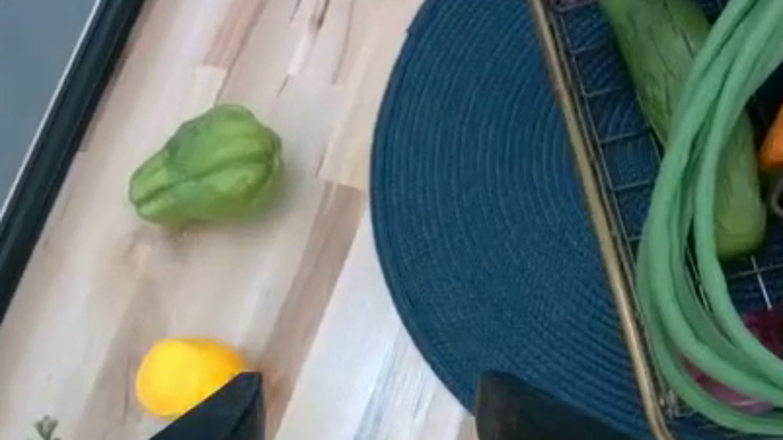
Using the dark cucumber as the origin, is the green pepper up or down along the image's vertical axis?
down
Which way should someone move the dark cucumber so it appears centred left-to-right in the photo, with the camera unchanged?
left
In the photo, does the dark cucumber lie right or left of the small yellow fruit seen at column 186, row 372?
right
Relative to the dark cucumber, tell me if the green pepper is right or left in the image.
left
When the small yellow fruit seen at column 186, row 372 is moved to the green pepper, is the motion up or down in the image?
up
